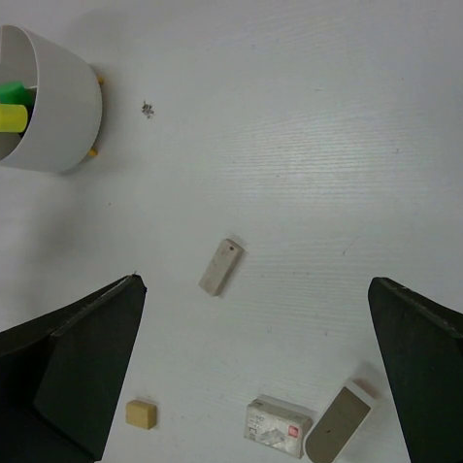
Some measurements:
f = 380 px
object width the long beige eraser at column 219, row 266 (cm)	2.3
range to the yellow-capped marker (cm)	35.1
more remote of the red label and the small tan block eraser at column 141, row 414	small tan block eraser
